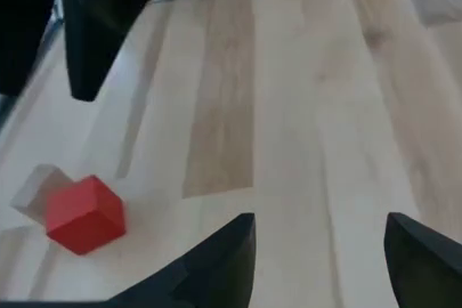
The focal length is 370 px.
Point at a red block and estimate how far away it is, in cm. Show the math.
Location: (84, 211)
Opposite edges: (69, 186), (98, 247)
Apparent size = √((98 - 69)² + (247 - 186)²) = 68 px
Physical size ≈ 3.9 cm
Distance = focal length × physical size / apparent size = 370 × 3.9 / 68 = 21.2 cm
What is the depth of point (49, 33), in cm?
42.5
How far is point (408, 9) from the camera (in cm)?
29.1
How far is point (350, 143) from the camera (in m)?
0.223
